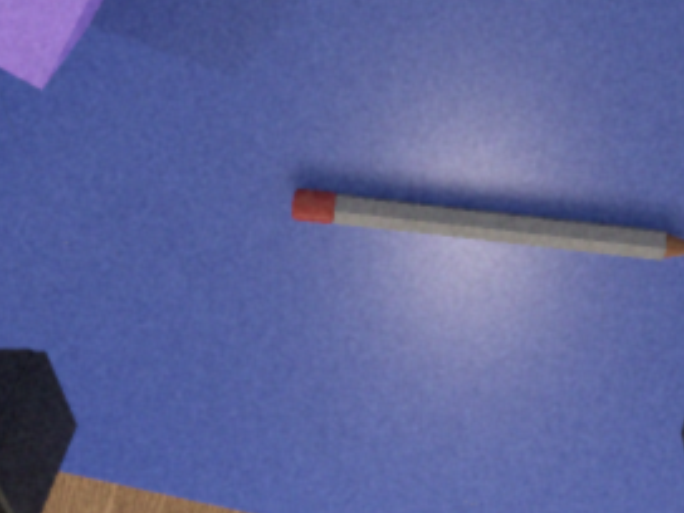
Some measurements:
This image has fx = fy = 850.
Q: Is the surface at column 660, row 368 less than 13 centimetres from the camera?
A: No
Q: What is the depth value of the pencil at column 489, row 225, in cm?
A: 26.2 centimetres
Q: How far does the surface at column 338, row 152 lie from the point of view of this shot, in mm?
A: 260 millimetres
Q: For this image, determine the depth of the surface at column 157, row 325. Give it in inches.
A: 12.9 inches
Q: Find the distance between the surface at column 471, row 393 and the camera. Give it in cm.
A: 33.4 centimetres
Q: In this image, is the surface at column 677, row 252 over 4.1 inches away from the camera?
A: Yes
